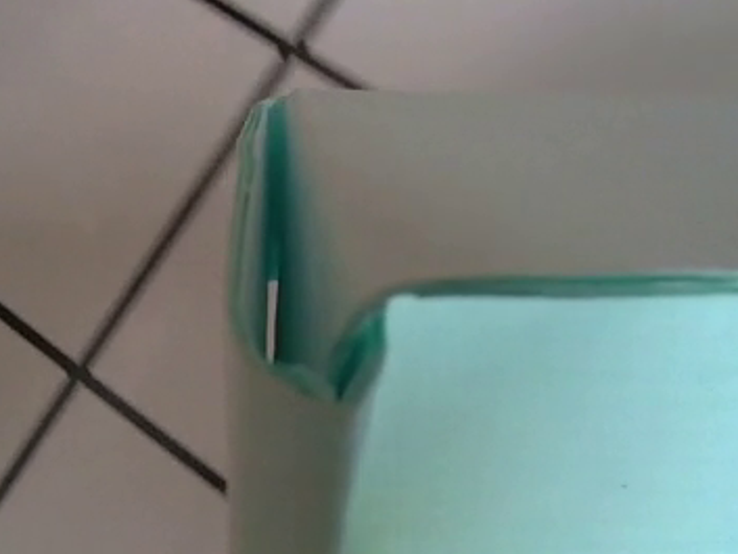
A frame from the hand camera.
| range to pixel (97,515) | 20.5 cm. |
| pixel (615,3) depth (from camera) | 20.3 cm. |
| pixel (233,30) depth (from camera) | 21.3 cm. |
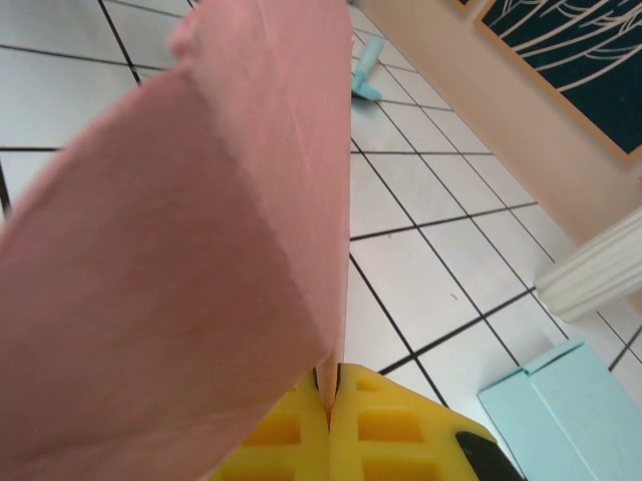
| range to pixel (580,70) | 54.2 cm. |
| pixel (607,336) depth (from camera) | 42.3 cm. |
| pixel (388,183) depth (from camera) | 39.9 cm. |
